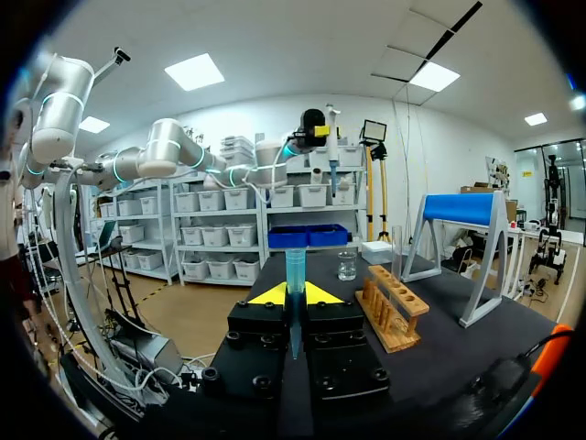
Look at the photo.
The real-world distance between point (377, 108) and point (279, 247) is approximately 2.47 metres.
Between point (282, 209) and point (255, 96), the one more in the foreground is point (282, 209).
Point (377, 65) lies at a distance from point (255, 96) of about 1.78 metres.
